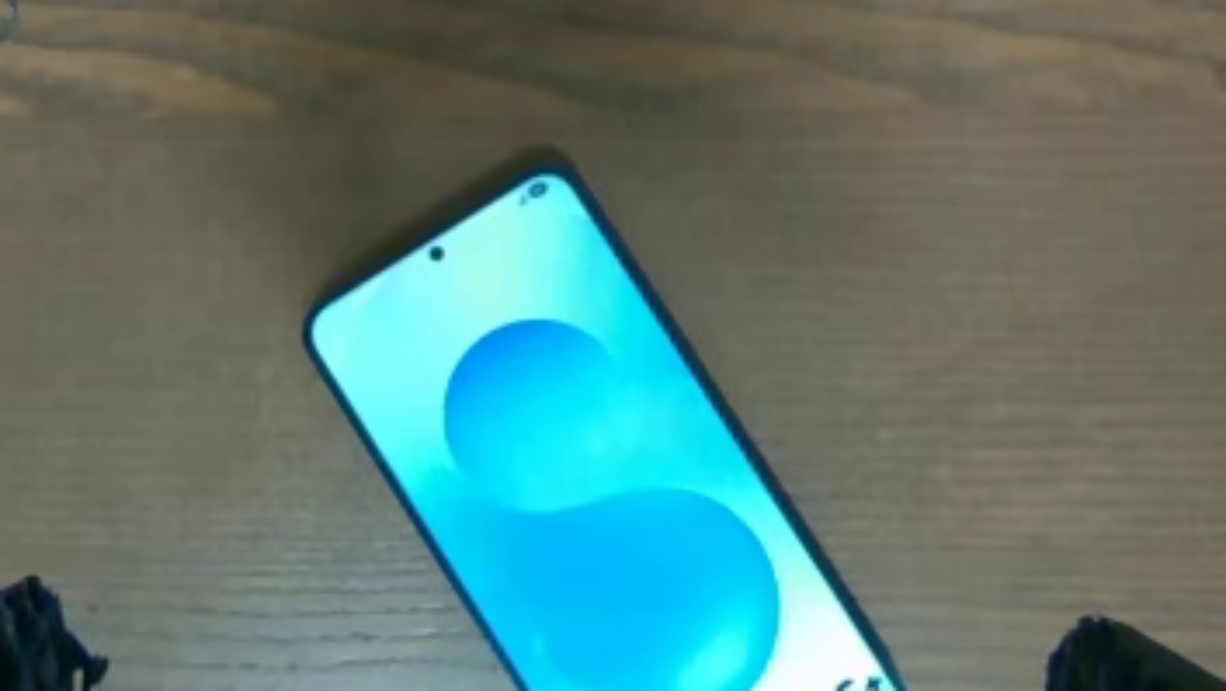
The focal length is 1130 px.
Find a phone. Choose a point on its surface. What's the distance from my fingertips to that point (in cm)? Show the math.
Where the fingertips would meet: at (550, 684), depth ~ 9.5 cm
Phone: at (658, 598), depth ~ 25.9 cm
Ahead = object depth - fingertip depth = 25.9 - 9.5 = 16.4 cm
Right of the fingertips ~ 2.3 cm
Down from the fingertips ~ 3.8 cm
Total distance = sqrt(ahead**2 + right**2 + down**2) = sqrt(16.4**2 + 2.3**2 + 3.8**2) = 17.0 cm
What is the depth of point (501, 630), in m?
0.26
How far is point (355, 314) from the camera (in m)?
0.26
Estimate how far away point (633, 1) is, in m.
0.28
